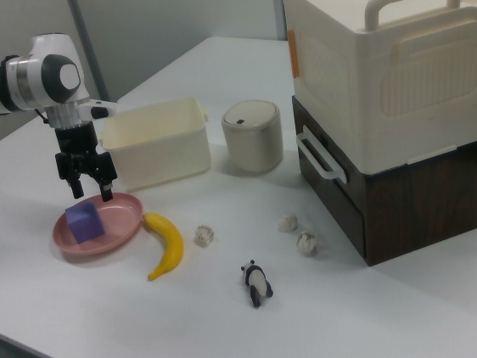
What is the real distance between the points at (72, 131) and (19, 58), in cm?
17.4
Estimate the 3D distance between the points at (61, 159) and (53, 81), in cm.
24.6
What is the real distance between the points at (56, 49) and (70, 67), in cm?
4.6
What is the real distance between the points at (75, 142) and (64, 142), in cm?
2.5
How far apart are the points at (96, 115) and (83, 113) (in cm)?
2.5
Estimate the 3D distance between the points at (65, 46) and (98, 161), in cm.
23.3
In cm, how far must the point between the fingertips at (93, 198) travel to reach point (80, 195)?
4.4
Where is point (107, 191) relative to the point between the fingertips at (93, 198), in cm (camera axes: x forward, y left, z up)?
-4.0, -4.2, 1.9
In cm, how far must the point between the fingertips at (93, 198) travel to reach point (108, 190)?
6.1
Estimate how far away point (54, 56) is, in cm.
93.5
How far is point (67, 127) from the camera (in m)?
1.032
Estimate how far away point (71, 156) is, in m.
1.081
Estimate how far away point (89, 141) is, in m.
1.050
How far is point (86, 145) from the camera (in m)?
1.047
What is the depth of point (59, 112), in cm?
100.9
